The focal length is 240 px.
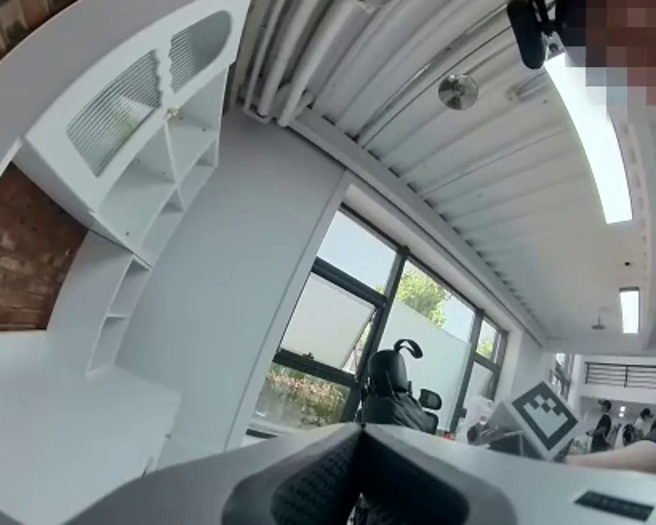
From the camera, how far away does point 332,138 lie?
1939 millimetres

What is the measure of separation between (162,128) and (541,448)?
99.8 cm

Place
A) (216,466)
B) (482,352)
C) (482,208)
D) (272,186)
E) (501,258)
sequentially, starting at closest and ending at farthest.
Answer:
(216,466) → (272,186) → (482,208) → (501,258) → (482,352)

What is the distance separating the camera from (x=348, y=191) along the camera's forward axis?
7.224 feet

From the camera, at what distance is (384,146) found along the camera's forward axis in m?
2.013

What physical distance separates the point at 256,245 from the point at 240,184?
446 mm

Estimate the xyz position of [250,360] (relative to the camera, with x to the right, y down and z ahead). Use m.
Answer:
(-0.517, 0.619, 1.459)

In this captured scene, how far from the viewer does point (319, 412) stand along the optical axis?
1.900 m

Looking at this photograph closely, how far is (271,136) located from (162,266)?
4.022 feet

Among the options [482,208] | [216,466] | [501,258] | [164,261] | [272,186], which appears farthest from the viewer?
[501,258]

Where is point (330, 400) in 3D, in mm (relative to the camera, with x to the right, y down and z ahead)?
(-2, 1251, 1965)

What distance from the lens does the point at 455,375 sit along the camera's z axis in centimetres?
266.6

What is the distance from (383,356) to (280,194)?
1713mm

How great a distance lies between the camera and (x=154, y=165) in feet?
2.770

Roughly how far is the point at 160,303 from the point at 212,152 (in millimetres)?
881

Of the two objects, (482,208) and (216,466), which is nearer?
(216,466)

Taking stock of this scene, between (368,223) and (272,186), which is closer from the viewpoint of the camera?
(272,186)

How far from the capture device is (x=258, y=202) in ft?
5.598

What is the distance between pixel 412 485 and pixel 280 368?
6.600 ft

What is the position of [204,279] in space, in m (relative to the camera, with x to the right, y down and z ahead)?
(-0.769, 0.084, 1.445)

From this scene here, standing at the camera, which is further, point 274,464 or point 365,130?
point 365,130

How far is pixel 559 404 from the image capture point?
0.438ft

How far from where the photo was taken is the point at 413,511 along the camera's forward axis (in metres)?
0.051
